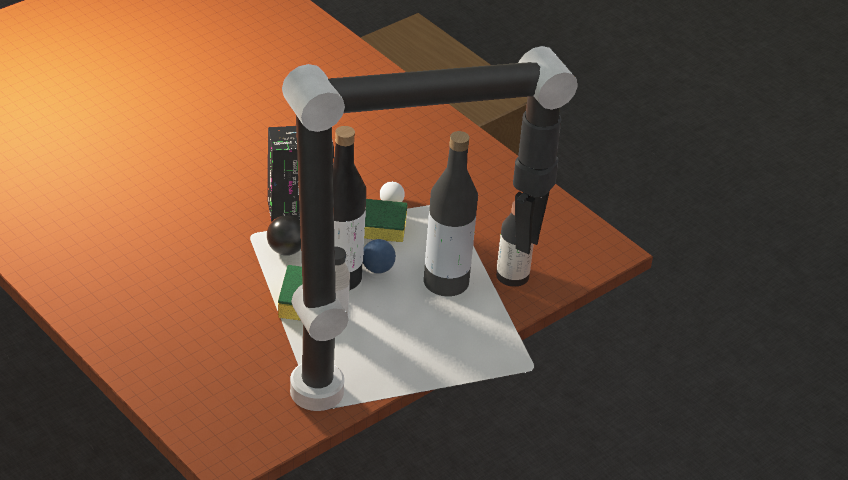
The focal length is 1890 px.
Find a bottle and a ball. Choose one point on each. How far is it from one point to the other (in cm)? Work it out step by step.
Bottle: at (451, 224), depth ≈ 299.3 cm
Ball: at (378, 256), depth ≈ 308.8 cm
Difference across the image ≈ 12.9 cm
Depth difference = 308.8 - 299.3 = 9.5 cm
Straight-line distance = √(difference across the image² + depth difference²) = √(12.9² + 9.5²) = 16.0 cm
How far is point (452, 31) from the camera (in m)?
5.325
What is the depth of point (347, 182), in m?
2.956
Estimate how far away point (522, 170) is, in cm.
278.0
